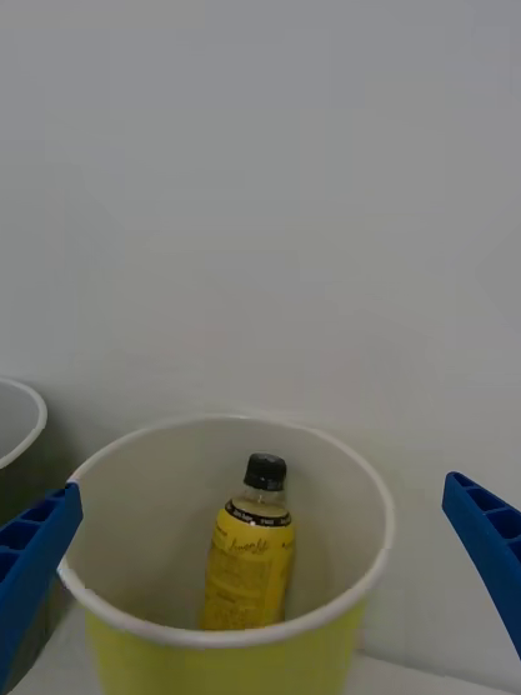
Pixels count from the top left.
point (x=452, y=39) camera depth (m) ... 0.280
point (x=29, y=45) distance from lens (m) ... 0.345
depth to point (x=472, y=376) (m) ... 0.344
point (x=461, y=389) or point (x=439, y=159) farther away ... point (x=461, y=389)
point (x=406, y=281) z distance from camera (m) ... 0.333
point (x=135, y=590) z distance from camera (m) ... 0.377
